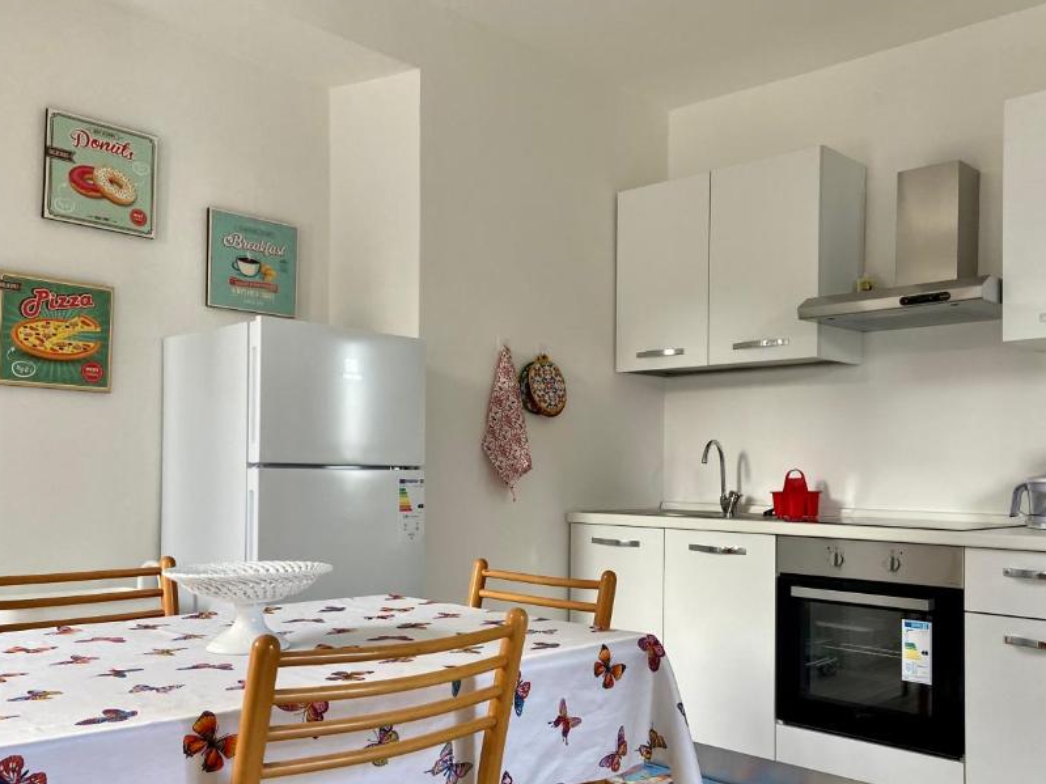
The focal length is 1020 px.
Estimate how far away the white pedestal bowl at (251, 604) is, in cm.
171.9
